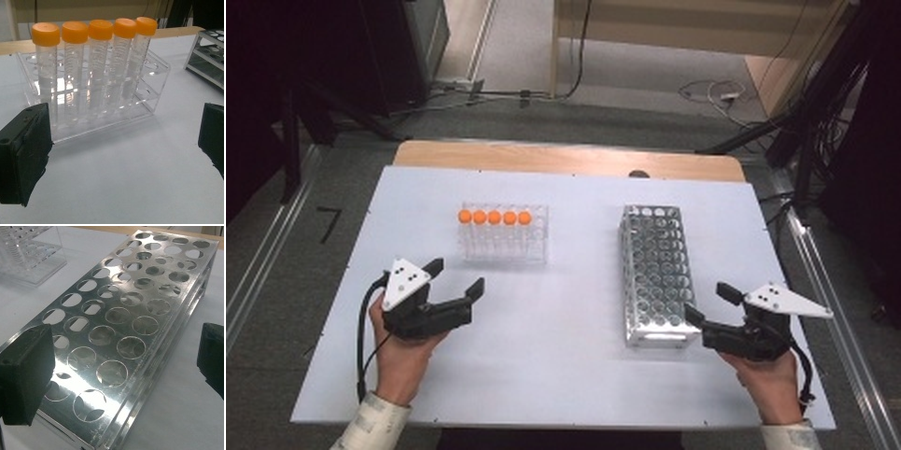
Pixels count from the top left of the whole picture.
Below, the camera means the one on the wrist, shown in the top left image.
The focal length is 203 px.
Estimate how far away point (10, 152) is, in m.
0.063
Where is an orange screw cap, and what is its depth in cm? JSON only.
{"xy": [45, 33], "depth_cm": 14.4}
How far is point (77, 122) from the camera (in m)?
0.221
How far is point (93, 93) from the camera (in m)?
0.202
